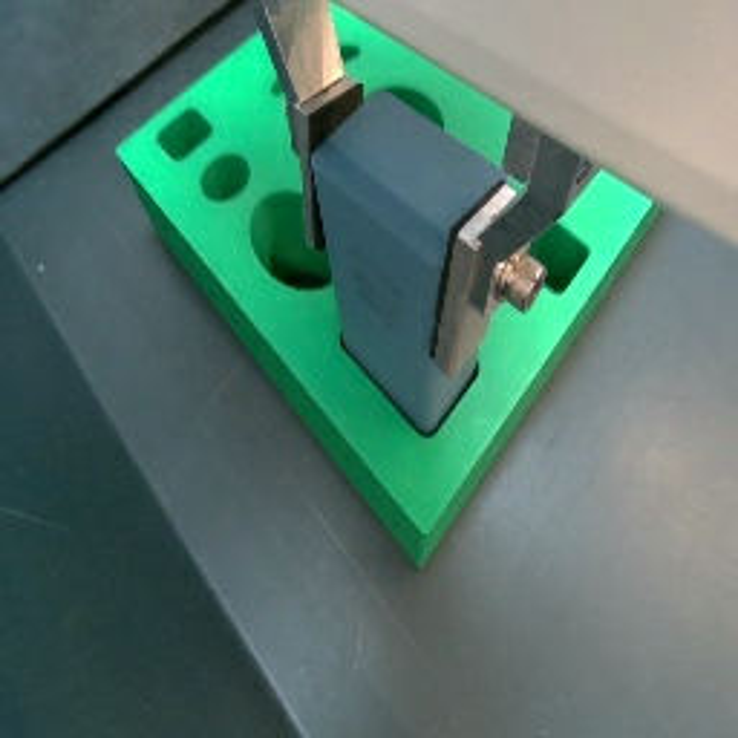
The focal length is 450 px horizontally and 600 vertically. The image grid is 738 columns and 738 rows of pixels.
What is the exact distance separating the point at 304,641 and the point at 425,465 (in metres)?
0.081

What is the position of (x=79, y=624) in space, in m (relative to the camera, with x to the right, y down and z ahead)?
(-0.088, 0.059, 0.140)

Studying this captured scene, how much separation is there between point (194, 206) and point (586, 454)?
0.214 metres

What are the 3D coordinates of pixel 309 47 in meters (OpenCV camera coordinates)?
(-0.015, -0.071, 0.131)

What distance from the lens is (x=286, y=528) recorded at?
212 millimetres

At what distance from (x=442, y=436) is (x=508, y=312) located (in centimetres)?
5.2

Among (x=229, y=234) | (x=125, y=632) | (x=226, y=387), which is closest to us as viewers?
(x=125, y=632)

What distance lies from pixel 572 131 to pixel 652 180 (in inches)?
0.48

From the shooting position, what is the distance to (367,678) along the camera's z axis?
0.186 meters

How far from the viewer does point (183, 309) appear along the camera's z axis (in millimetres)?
265

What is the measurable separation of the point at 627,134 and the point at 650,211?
0.190 meters

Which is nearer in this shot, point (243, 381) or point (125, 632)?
point (125, 632)

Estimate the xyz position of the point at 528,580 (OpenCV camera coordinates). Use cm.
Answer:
(7.4, 6.8, 19.6)

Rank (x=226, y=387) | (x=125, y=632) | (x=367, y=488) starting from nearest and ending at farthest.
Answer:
1. (x=125, y=632)
2. (x=367, y=488)
3. (x=226, y=387)

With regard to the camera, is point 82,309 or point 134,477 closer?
point 134,477

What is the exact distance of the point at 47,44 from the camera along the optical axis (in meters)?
0.314

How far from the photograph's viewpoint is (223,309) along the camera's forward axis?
241 millimetres

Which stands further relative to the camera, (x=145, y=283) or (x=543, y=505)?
(x=145, y=283)

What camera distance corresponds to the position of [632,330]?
0.237 m

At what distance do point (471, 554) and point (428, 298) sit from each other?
0.113 m

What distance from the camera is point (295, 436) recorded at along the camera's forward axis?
0.753 ft

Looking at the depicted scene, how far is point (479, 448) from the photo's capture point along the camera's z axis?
0.561ft

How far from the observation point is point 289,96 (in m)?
0.133
